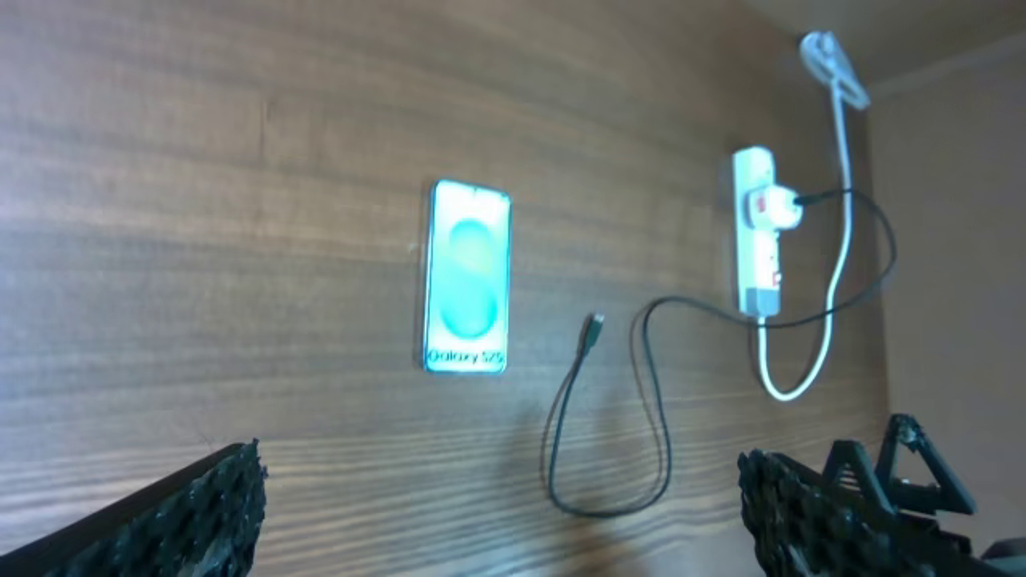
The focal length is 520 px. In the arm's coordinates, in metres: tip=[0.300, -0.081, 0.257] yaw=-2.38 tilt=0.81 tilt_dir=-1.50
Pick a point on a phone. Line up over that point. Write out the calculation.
Phone: pixel (468, 221)
Where the gripper would land: (265, 391)
Offset right in the image ≈ 0.135 m
Offset up in the image ≈ 0.128 m
Image right, in the arm's axes = (cos(yaw), sin(yaw)) = (cos(-2.38), sin(-2.38)) = (-0.724, -0.690)
Image up, in the arm's axes = (-sin(yaw), cos(yaw)) = (0.690, -0.724)
Move = offset right × image right + offset up × image up = 0.135 × (-0.724, -0.690) + 0.128 × (0.690, -0.724) = (-0.009, -0.186) m
New position = tip + move = (0.300, -0.081) + (-0.009, -0.186) = (0.291, -0.267) m
Length of the move = √((-0.009)² + (-0.186)²) = 0.186 m
Lined up already (within 0.02 m)? 0.186 ≥ 0.02, so no
